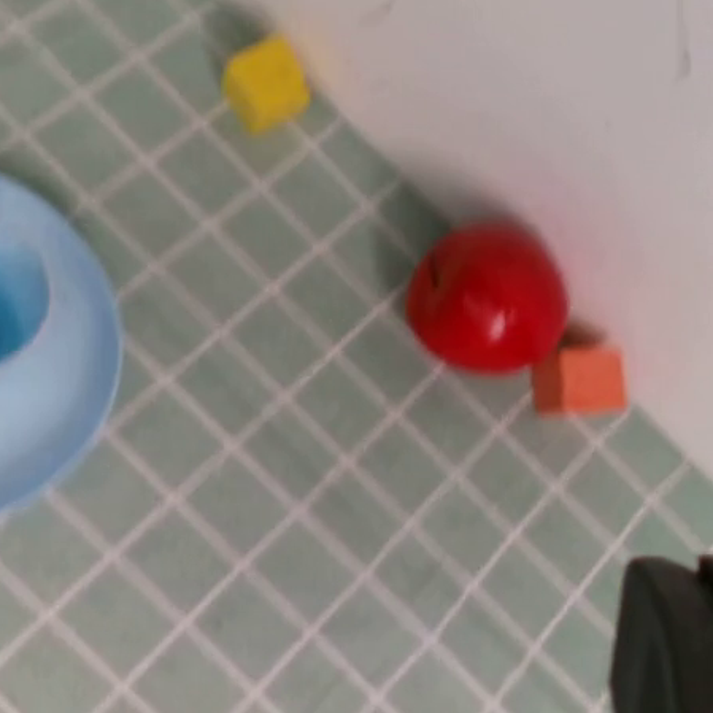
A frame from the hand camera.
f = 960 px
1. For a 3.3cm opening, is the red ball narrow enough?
no
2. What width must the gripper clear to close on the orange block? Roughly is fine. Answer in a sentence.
In reality, the orange block is 5cm wide.
